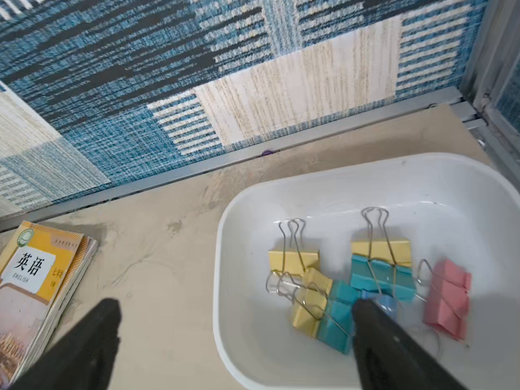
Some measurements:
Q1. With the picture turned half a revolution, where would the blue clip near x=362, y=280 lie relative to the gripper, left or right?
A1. left

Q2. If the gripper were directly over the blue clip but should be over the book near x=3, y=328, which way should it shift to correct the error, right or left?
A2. left

